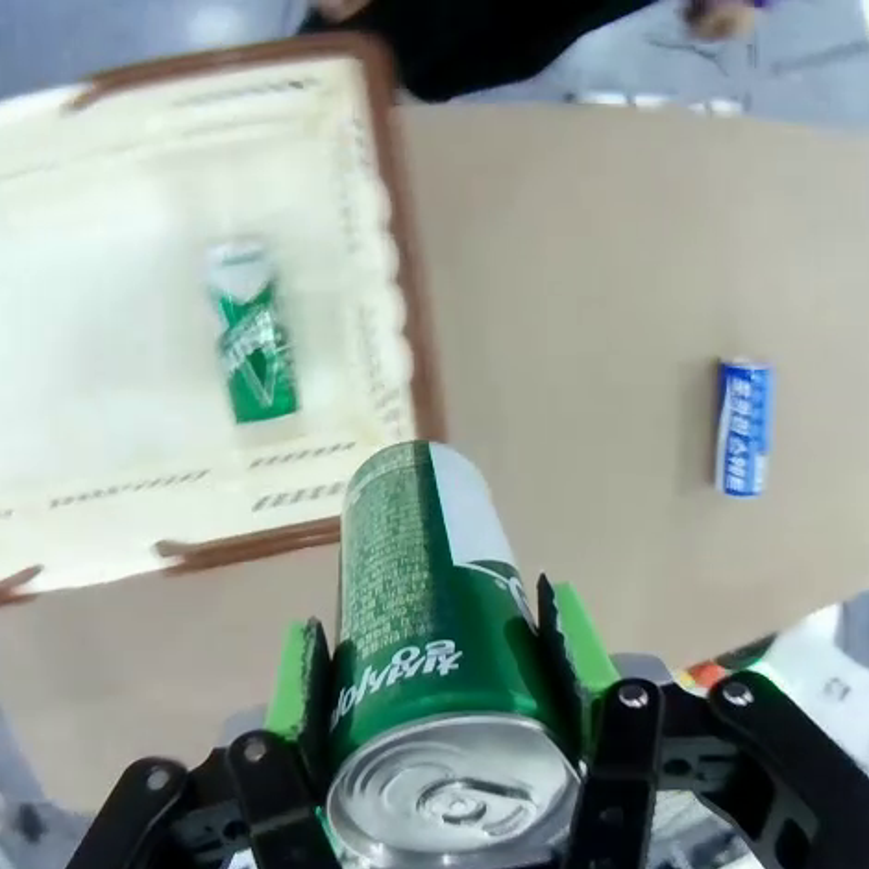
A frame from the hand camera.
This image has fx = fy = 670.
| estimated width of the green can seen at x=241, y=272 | 4.4 cm |
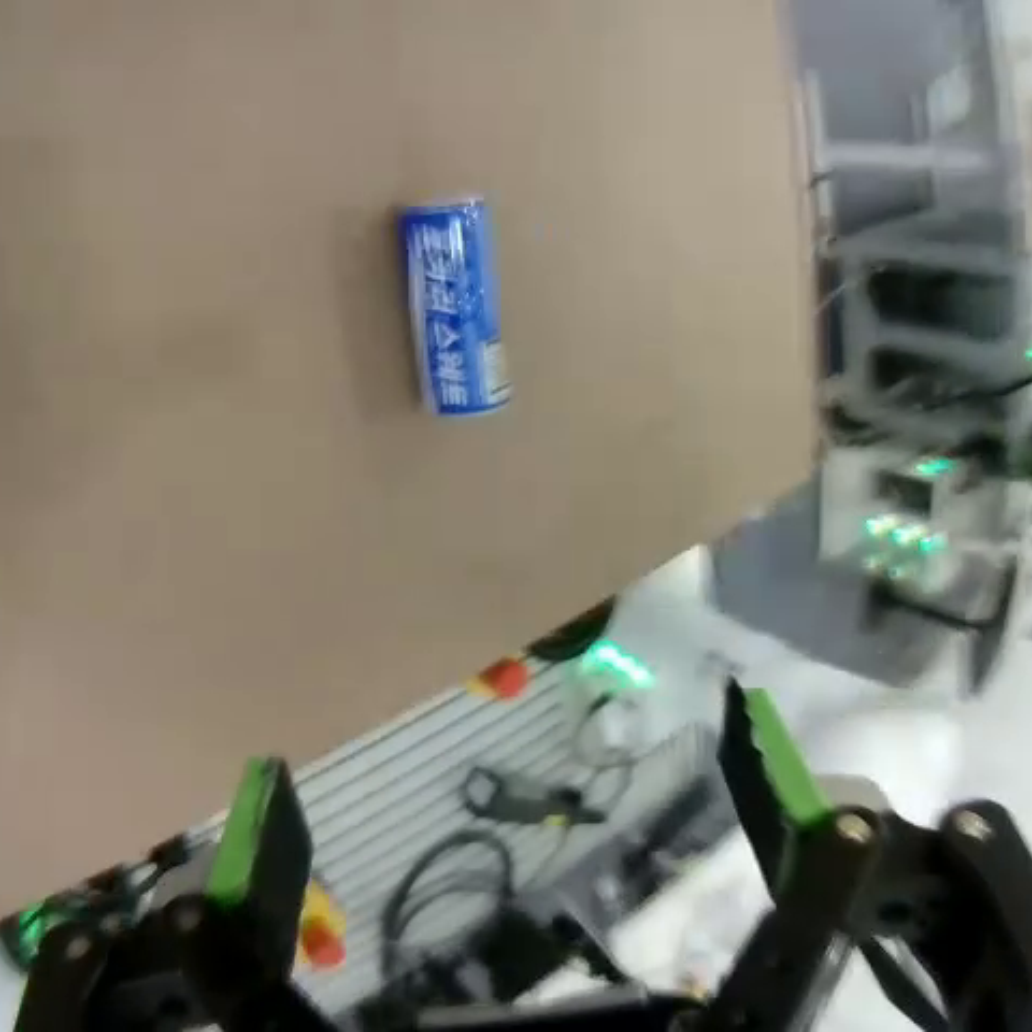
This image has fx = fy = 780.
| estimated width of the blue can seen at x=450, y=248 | 5.2 cm |
